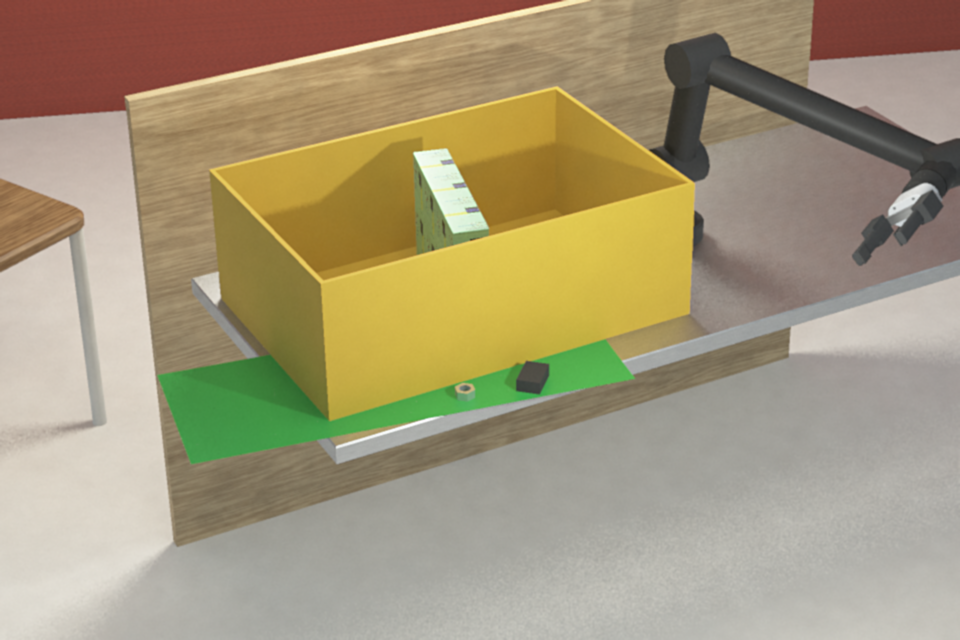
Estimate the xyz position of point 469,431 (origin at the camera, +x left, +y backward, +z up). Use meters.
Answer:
(0.020, -3.972, -0.211)

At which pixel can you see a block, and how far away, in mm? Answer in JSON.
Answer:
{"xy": [532, 377], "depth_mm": 2990}

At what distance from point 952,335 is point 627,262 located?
1.504 m

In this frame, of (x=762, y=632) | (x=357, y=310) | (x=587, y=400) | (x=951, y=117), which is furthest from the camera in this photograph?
(x=951, y=117)

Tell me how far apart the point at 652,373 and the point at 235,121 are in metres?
1.105

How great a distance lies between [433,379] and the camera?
2993 mm

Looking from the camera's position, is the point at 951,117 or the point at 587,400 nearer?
the point at 587,400

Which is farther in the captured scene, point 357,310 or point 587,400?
point 587,400

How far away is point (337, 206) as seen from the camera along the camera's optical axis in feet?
10.703

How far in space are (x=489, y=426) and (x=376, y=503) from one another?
0.276 m

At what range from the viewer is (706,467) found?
3.958 metres

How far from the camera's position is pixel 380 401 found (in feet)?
9.726

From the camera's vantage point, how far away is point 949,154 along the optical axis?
10.241ft

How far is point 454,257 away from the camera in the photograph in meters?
2.914

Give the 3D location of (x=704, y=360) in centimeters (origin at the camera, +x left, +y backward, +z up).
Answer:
(-44.7, -418.3, -8.1)

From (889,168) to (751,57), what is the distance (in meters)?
0.423

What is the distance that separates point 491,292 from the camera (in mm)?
2974

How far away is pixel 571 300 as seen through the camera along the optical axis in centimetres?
305.2
